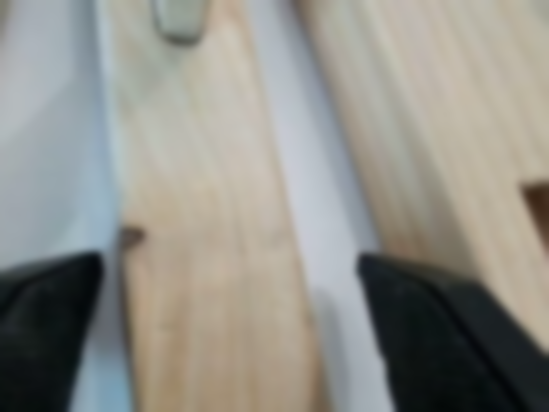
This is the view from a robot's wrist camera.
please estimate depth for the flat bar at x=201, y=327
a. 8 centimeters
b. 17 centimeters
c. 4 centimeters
a
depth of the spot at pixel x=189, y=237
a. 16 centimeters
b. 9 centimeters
b
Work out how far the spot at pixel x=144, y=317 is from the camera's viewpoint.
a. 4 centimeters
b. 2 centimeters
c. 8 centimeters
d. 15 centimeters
c
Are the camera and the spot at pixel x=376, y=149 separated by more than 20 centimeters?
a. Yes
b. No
b
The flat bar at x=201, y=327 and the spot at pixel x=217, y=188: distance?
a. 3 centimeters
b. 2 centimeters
a
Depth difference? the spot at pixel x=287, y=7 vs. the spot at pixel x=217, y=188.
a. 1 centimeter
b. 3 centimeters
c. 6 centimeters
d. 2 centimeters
c
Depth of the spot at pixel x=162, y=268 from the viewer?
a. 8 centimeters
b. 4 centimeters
a
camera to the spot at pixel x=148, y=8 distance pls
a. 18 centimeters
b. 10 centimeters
b
